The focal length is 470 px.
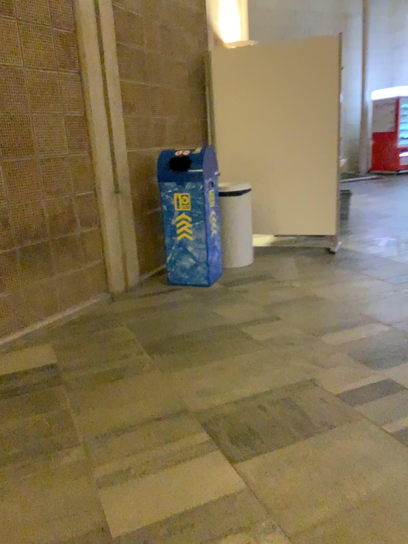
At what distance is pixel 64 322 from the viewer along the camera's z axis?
10.1 feet

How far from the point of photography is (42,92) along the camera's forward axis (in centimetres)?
280

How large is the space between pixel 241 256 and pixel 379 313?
4.92ft

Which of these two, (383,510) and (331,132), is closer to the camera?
(383,510)

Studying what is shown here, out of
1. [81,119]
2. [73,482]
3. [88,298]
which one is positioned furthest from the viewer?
[88,298]

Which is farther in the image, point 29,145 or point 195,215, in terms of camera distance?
point 195,215

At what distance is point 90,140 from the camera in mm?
3177

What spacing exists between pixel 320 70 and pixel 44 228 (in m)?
2.87

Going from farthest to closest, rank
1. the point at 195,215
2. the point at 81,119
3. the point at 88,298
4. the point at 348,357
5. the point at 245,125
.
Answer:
the point at 245,125 > the point at 195,215 > the point at 88,298 > the point at 81,119 > the point at 348,357

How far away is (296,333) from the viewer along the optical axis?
2694 mm

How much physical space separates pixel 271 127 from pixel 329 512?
148 inches

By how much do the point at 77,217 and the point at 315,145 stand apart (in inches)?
95.6

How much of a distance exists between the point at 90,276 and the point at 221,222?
130cm

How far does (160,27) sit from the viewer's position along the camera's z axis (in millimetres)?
3893

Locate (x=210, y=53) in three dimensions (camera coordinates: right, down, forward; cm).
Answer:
(7, -216, 458)

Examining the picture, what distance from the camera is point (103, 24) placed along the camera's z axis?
3158 mm

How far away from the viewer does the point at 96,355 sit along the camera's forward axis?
8.48ft

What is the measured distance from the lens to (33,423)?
198 cm

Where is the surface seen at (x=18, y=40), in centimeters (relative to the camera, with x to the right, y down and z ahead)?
(-105, -131, 263)

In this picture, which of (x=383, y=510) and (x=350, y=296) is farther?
(x=350, y=296)

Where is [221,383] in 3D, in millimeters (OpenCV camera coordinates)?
(83, 522, 2189)

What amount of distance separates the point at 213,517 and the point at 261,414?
56 centimetres

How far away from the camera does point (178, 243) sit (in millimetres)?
3663
